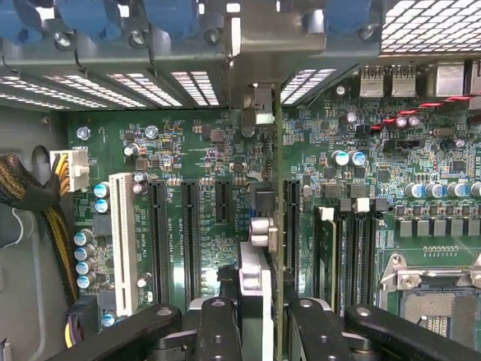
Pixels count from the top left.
**Question:** is the point at (x=302, y=81) behind the point at (x=360, y=234) depth-wise
**Answer:** nope

**Question:** What distance is the point at (x=43, y=341) from the camera at, in millimetres? Just the number.
**Answer:** 181

**Question:** Which sits in front relative to the camera, the point at (x=15, y=191) or the point at (x=30, y=317)?
**Answer:** point at (x=15, y=191)

**Question:** Please tell me the depth of the point at (x=128, y=285) as seen from the camera. In millimetres, please. Just the number.
**Answer:** 194

**Question:** what is distance between the point at (x=360, y=234) and the point at (x=43, y=341)
In millimetres, please. Just the number.
**Answer:** 197

**Question:** how far is the point at (x=30, y=317) from the point at (x=128, y=285) in real life
In millimetres, please. Just the number.
**Answer:** 51

**Question:** From where this photo was taken, how far away is the point at (x=21, y=42), in millimetres? Just the number.
**Answer:** 82

